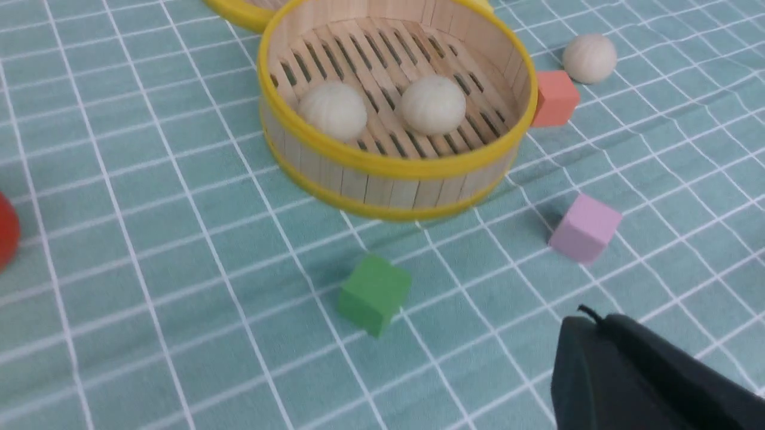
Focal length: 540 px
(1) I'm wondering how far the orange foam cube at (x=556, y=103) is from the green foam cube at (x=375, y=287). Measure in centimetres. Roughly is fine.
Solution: Approximately 25 cm.
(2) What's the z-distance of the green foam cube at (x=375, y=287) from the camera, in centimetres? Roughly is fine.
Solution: Approximately 33 cm.
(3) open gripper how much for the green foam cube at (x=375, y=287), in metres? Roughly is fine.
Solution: Approximately 0.04 m.
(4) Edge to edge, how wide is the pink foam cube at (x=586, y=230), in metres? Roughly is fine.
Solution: Approximately 0.03 m.
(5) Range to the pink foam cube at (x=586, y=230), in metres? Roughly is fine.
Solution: Approximately 0.39 m.
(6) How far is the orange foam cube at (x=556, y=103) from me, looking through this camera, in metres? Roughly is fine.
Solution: Approximately 0.47 m.
